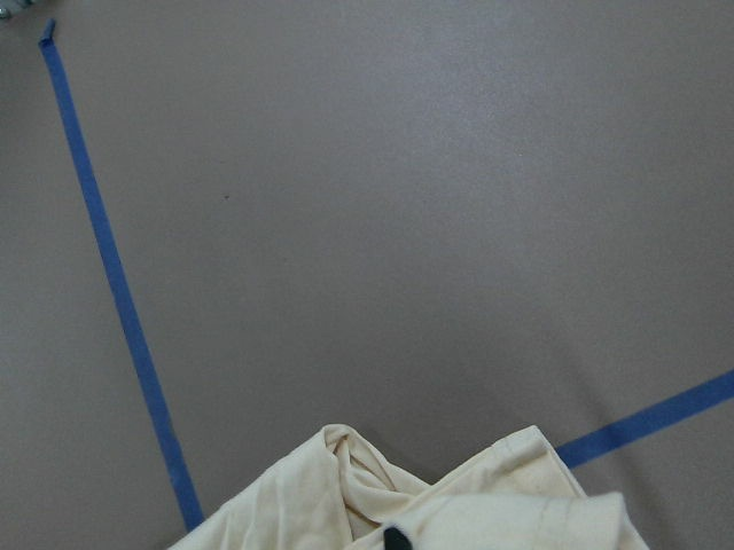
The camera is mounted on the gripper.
**Quick check: how far is the surface at (57,110) from the surface at (356,448)?
(1) 493 mm
(2) 273 mm**
(2) 273 mm

**Is the surface at (57,110) nearer than 200 mm to the camera or not?
(1) No
(2) Yes**
(1) No

**From this vantage point, how far off is the surface at (570,329)?
(1) 416 mm
(2) 236 mm**
(2) 236 mm

**Please verify whether the lens is less than 120 mm from the surface at (397,319).
(1) No
(2) Yes**
(1) No

**Give me the depth of the surface at (4,180).
(1) 322 mm
(2) 646 mm**
(1) 322 mm

**Tell me the distance from the viewpoint to the surface at (356,448).
(1) 240 mm
(2) 409 mm**
(1) 240 mm

**Now find how far the surface at (397,319) is from the surface at (570,329).
(1) 36 mm
(2) 24 mm
(3) 53 mm
(4) 78 mm**
(4) 78 mm

**Quick one: depth of the surface at (94,224)?
(1) 432 mm
(2) 302 mm**
(2) 302 mm

